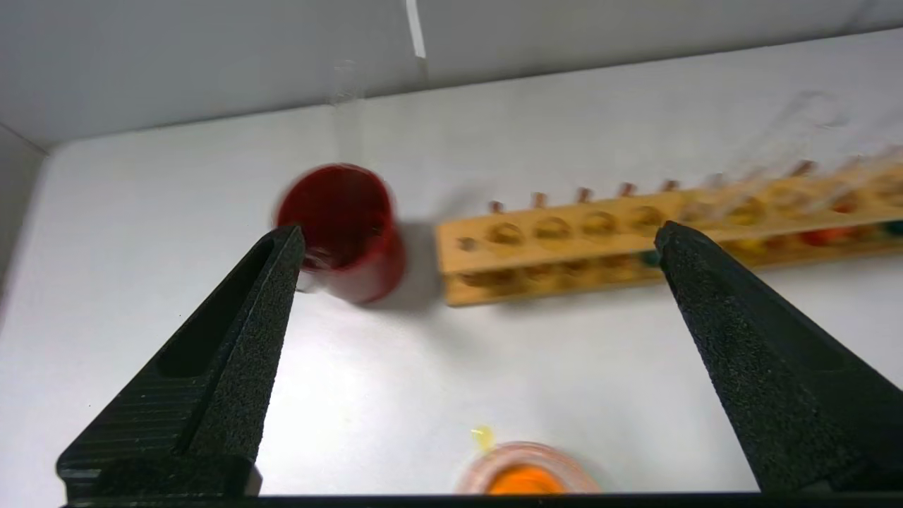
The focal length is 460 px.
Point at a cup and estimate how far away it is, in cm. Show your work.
Position in the image: (338, 226)
Edge pixels: (317, 168), (362, 303)
Apparent span = √((362 - 317)² + (303 - 168)²) = 142 px
Real span ≈ 10.6 cm
Depth = focal length × real span / apparent span = 460 × 10.6 / 142 = 34.3 cm
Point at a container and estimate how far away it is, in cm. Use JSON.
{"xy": [525, 484], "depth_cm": 30.2}
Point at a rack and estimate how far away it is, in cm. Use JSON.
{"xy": [600, 233], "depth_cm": 28.5}
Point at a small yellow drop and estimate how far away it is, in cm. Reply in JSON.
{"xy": [482, 438], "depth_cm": 32.3}
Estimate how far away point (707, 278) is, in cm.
9.9
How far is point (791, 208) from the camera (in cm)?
27.5
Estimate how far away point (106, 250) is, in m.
0.415
